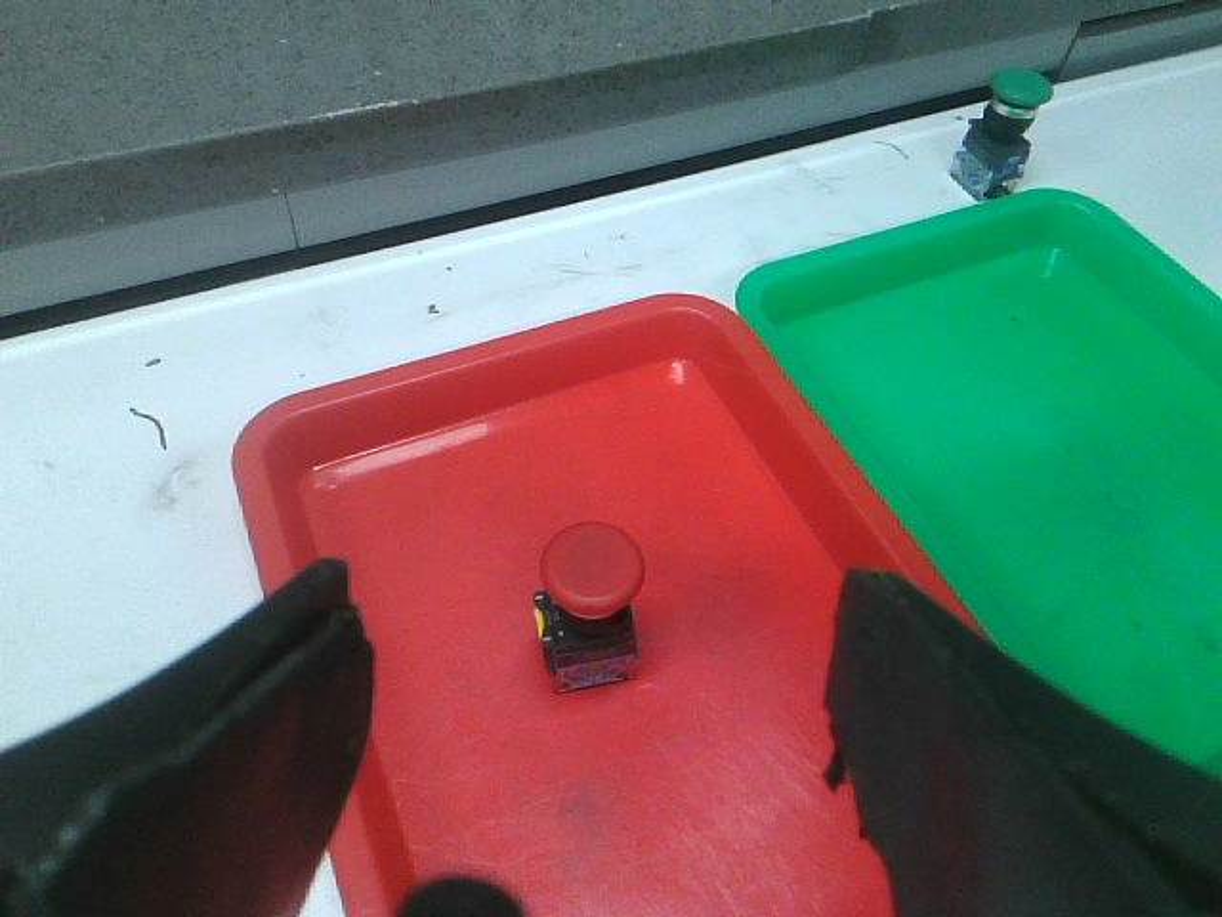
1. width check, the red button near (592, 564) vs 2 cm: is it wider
Yes
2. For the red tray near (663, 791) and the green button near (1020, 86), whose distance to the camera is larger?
The green button
